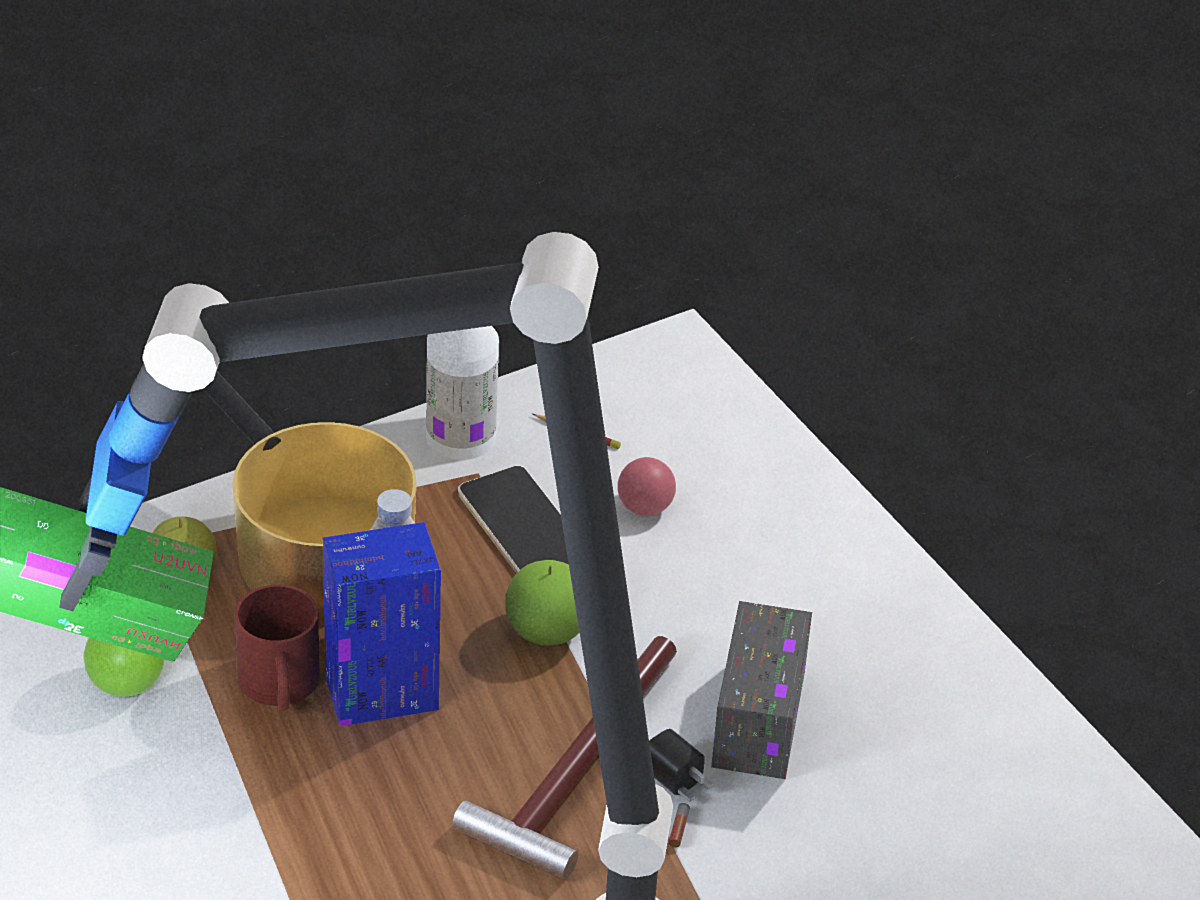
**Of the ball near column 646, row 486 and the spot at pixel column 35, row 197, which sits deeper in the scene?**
the spot at pixel column 35, row 197

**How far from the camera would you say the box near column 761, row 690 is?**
2.75 m

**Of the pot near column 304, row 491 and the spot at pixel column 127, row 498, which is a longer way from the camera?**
the pot near column 304, row 491

